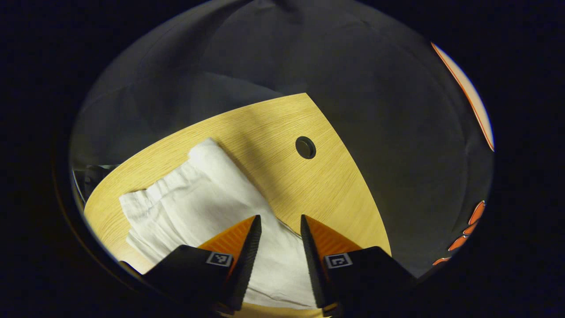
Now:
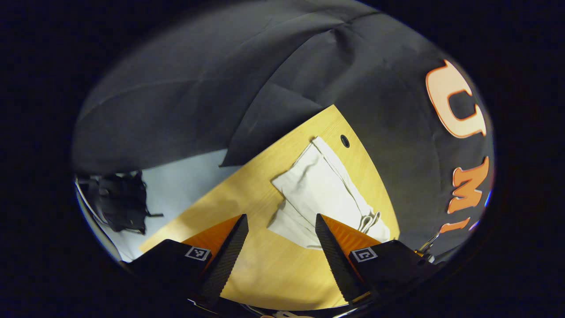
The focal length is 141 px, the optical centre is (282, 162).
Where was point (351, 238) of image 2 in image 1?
on the gripper
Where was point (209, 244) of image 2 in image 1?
on the gripper
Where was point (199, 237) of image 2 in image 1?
on the gripper
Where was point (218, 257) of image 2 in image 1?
on the gripper
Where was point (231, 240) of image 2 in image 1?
on the gripper
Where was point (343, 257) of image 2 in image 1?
on the gripper
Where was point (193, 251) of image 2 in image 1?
on the gripper
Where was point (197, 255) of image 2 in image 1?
on the gripper
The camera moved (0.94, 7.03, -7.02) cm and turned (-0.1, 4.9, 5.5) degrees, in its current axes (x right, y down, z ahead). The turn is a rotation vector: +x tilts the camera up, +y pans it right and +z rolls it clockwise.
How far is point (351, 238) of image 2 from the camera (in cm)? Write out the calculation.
In image 1: it moves with the camera, so can't triangulate
Estimated depth ≈ 9.1 cm
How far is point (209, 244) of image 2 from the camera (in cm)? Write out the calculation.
In image 1: it moves with the camera, so can't triangulate
Estimated depth ≈ 8.0 cm
